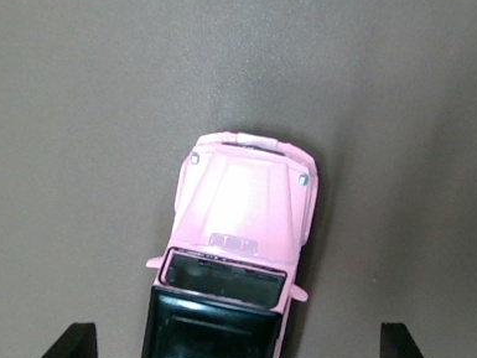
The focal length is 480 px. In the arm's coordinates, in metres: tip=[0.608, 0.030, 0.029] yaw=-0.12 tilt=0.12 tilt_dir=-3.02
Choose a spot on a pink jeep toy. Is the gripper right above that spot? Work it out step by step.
Pink jeep toy: at (223, 289)
Where the gripper would land: (240, 333)
Error right in the image ~ -0.004 m
Error up in the image ~ 0.017 m
Image right, in the arm's axes = (cos(yaw), sin(yaw)) = (cos(-0.12), sin(-0.12)) = (0.993, -0.120)
Image up, in the arm's axes = (-sin(yaw), cos(yaw)) = (0.120, 0.993)
Move = error right * image right + error up * image up = -0.004 * (0.993, -0.120) + 0.017 * (0.120, 0.993) = (-0.002, 0.017) m
New position = tip + move = (0.608, 0.030) + (-0.002, 0.017) = (0.606, 0.047) m
Length of the move = sqrt((-0.002)**2 + 0.017**2) = 0.017 m
Lined up (within 0.02 m)? 0.017 < 0.02, so yes
